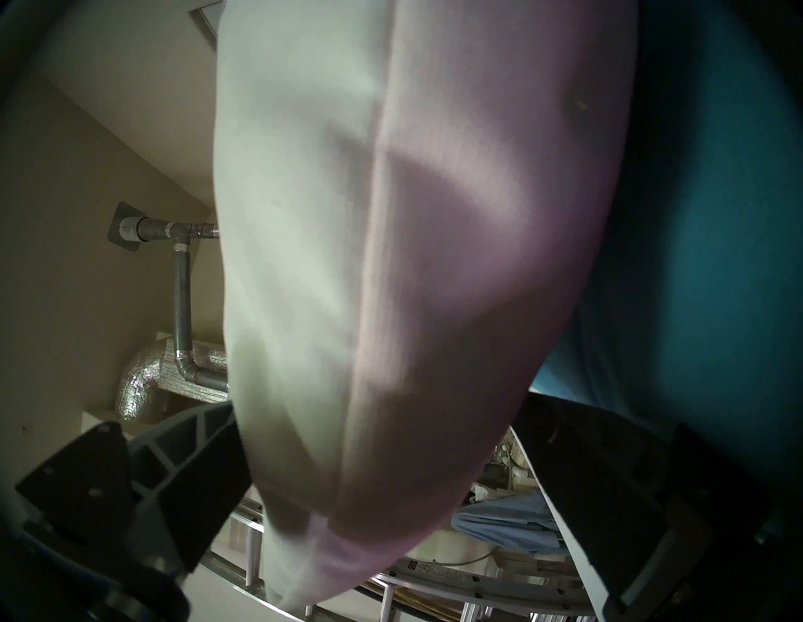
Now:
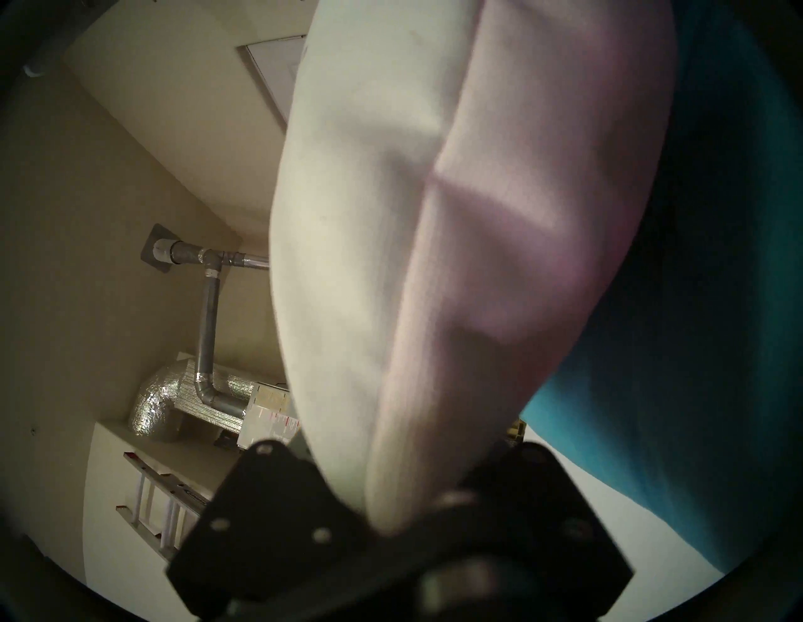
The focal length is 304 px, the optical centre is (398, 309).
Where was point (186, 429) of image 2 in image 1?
[172, 408]
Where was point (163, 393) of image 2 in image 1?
[146, 374]
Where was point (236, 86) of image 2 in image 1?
[190, 50]
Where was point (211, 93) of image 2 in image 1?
[166, 60]
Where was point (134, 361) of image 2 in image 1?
[113, 346]
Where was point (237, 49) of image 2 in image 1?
[191, 14]
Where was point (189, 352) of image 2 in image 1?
[167, 331]
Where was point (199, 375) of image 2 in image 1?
[179, 353]
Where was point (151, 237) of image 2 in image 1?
[116, 216]
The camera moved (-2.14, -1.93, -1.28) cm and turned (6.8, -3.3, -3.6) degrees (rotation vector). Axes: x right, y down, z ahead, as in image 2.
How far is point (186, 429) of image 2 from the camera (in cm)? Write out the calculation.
Same point in image 1: (172, 408)
Lens distortion: too large to triangulate
Depth by eye: about 201.2 cm
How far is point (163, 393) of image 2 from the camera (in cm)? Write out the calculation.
Same point in image 1: (146, 374)
Lens distortion: too large to triangulate
Depth by eye: about 184.2 cm
